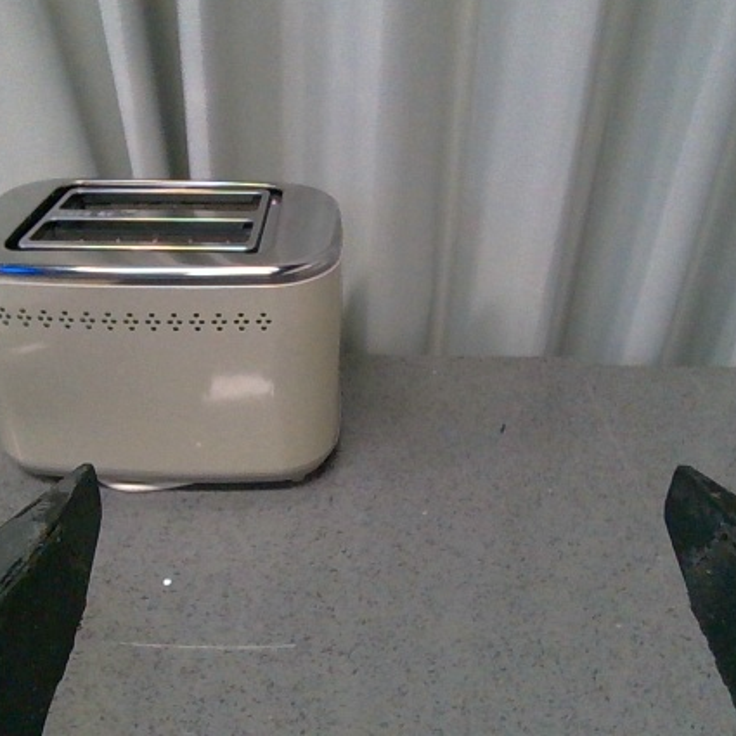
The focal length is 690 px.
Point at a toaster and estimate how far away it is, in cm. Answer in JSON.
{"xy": [156, 321], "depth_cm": 42.0}
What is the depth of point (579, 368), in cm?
64.0
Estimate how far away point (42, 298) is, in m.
0.413
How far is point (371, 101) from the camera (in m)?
0.551
